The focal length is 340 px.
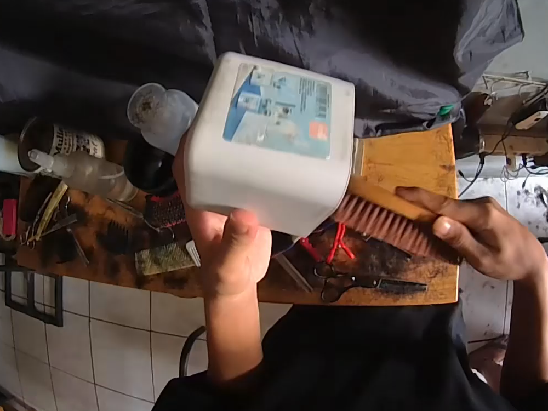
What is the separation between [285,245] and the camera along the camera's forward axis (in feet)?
1.39

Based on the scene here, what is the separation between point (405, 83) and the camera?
30.2cm

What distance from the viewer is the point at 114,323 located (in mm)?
1442

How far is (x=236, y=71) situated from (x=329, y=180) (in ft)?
0.26

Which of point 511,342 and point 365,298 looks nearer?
point 511,342

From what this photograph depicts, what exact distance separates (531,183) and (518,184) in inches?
2.71

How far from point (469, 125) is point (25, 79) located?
751 millimetres

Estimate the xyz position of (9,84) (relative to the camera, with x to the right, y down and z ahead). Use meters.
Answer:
(-0.282, -0.127, 0.260)

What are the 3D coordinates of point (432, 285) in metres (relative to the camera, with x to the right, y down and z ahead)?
(0.208, 0.106, 0.399)

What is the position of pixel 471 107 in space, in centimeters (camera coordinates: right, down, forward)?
(38.9, -18.6, 55.6)

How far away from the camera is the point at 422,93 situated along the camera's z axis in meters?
0.31

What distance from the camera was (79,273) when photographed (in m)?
0.50

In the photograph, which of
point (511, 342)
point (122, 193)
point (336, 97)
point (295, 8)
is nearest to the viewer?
point (336, 97)

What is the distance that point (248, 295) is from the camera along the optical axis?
0.949ft

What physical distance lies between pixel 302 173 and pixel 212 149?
47mm

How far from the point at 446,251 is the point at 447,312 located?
193 mm

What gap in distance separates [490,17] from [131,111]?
334mm

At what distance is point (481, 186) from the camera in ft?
3.93

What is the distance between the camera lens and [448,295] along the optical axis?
39.4 cm

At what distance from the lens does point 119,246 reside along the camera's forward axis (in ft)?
1.60

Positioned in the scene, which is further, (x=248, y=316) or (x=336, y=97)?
(x=248, y=316)

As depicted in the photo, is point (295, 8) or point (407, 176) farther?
point (407, 176)

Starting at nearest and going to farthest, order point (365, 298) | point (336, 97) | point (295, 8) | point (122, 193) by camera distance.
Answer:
1. point (336, 97)
2. point (295, 8)
3. point (365, 298)
4. point (122, 193)
